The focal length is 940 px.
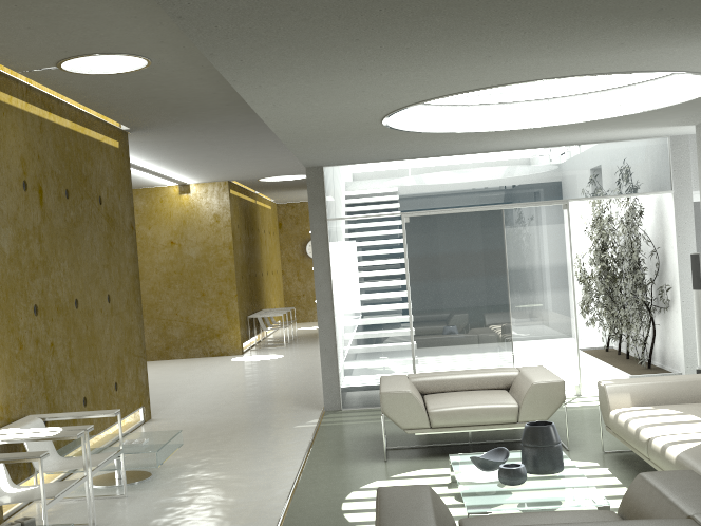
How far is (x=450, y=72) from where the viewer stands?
18.0 feet

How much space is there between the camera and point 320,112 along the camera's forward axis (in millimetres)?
6561

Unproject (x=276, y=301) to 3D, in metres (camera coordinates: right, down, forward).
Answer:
(-1.89, 0.98, 23.67)

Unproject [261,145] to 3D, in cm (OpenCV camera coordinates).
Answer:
(-122, -161, 1280)

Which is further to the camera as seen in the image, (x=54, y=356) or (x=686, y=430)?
(x=54, y=356)

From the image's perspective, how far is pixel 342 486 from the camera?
6864 millimetres

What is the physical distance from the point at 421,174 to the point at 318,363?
5632 millimetres

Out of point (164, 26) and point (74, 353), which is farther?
point (74, 353)

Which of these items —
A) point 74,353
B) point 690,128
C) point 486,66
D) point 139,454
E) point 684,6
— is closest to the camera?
point 684,6

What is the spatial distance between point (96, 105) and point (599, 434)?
545cm

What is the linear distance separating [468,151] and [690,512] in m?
6.70

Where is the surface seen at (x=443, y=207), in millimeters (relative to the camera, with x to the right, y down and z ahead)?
(1013, -602, 10292)

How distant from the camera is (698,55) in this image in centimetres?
566

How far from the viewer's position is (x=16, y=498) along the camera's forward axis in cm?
563

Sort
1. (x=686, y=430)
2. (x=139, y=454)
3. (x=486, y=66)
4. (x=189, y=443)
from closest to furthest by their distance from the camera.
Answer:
(x=486, y=66), (x=686, y=430), (x=139, y=454), (x=189, y=443)

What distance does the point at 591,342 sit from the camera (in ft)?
48.5

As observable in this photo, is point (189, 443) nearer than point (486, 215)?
Yes

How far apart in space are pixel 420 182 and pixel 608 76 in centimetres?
294

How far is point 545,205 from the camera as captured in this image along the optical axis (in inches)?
401

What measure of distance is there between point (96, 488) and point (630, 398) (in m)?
4.18

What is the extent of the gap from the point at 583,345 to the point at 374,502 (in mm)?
9277

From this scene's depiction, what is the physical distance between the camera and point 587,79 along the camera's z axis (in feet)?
25.6

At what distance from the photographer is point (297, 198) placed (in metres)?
24.0
